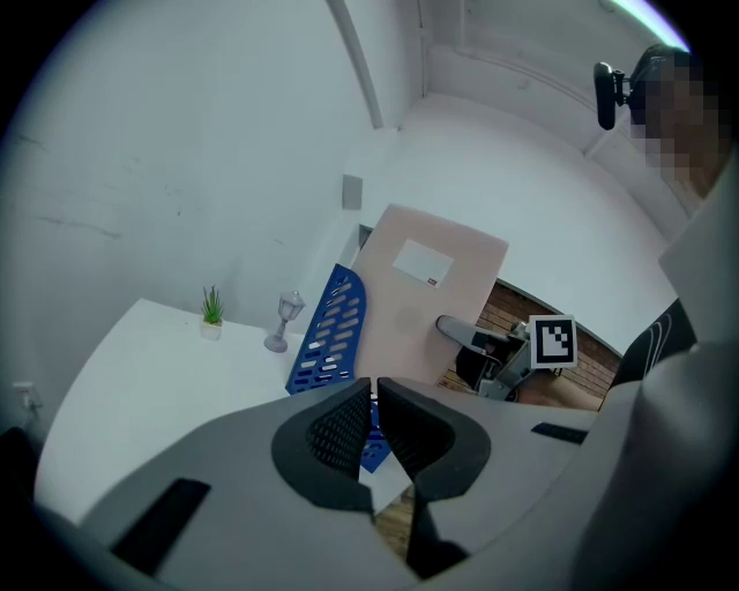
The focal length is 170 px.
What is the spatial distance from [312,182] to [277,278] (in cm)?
52.5

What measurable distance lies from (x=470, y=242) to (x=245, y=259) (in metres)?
0.819

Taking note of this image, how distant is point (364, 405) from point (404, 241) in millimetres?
260

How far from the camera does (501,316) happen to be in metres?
0.985

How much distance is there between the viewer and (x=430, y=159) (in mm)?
995

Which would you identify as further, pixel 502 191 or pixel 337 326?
pixel 502 191

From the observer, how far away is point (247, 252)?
656 millimetres

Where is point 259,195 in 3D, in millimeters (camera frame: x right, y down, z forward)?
(-455, -406, 585)

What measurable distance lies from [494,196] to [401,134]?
0.838 meters

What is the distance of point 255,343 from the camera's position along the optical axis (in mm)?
429

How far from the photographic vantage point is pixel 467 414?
0.193ft

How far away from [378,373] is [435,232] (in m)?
0.250

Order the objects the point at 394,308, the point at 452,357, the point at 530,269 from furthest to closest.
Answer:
the point at 530,269 > the point at 394,308 > the point at 452,357

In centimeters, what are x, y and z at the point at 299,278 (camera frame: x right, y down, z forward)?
(-41.6, -9.4, 97.4)

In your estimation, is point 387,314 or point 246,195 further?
point 246,195

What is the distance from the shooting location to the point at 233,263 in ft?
2.039

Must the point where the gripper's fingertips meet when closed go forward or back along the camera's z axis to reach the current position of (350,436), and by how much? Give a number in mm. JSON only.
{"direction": "back", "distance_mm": 33}

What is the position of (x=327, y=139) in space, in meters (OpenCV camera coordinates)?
(-0.222, -0.798, 0.702)

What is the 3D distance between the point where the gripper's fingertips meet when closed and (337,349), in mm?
193

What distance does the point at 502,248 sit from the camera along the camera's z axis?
0.231m

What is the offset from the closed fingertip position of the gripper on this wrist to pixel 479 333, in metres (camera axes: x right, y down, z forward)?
(0.133, -0.004, 0.092)

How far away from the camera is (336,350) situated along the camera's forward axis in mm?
288

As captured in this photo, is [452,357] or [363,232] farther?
[363,232]

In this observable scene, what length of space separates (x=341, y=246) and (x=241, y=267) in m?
0.582

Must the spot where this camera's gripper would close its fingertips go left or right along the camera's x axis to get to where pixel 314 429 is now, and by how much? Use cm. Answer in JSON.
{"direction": "left", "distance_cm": 3.0}

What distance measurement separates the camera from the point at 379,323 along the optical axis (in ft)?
0.904

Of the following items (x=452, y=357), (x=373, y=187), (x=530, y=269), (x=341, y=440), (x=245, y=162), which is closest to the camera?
(x=341, y=440)
